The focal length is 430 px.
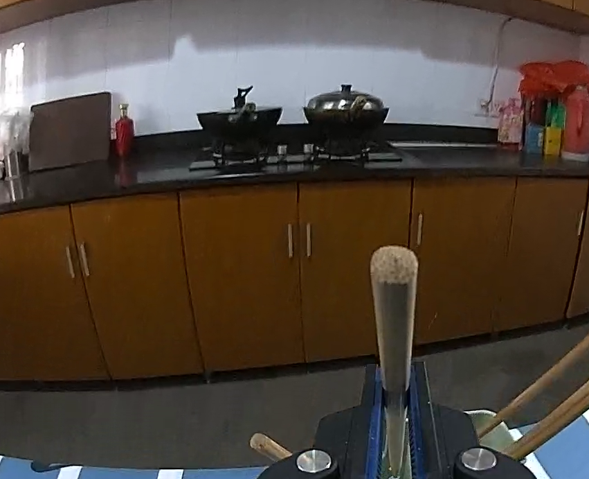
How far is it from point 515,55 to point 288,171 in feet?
4.505

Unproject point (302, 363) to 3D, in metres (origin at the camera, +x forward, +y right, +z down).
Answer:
(1.597, 0.019, 0.471)

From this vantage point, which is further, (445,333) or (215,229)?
(445,333)

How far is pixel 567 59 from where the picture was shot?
5.864 ft

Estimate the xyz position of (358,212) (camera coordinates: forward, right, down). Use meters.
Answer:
(1.364, 0.203, -0.087)

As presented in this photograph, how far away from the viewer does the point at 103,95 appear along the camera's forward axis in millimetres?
1628

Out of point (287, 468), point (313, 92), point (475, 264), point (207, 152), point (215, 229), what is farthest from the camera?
point (313, 92)

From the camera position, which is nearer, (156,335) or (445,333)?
(156,335)

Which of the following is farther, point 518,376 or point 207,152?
point 207,152

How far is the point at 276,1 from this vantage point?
162.7cm

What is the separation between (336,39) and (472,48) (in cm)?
65.2

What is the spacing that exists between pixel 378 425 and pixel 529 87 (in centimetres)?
210.9

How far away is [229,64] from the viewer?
66.63 inches

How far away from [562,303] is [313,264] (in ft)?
3.716

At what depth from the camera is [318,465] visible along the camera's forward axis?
7.3cm

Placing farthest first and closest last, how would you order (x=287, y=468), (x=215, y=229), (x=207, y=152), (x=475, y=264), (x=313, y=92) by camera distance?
(x=313, y=92)
(x=207, y=152)
(x=475, y=264)
(x=215, y=229)
(x=287, y=468)

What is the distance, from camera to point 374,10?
1671mm

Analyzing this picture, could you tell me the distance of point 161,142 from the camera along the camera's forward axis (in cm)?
174.1

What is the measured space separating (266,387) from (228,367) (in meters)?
0.156

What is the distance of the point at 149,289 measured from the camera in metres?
1.360

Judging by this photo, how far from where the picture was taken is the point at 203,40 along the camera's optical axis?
1647 millimetres

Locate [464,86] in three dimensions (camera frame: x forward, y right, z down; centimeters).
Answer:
(180.6, 76.0, -73.6)

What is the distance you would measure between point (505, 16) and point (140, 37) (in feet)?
5.528
